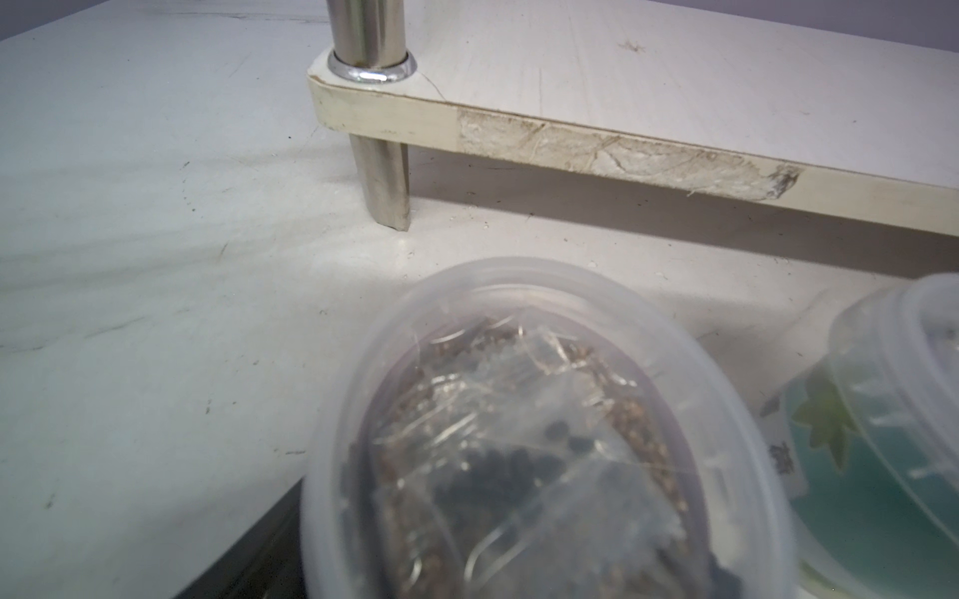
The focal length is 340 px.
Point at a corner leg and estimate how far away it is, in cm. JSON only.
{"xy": [381, 156], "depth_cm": 13.5}
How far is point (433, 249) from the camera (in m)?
0.161
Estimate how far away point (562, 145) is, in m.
0.114
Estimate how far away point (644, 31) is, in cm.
18.2
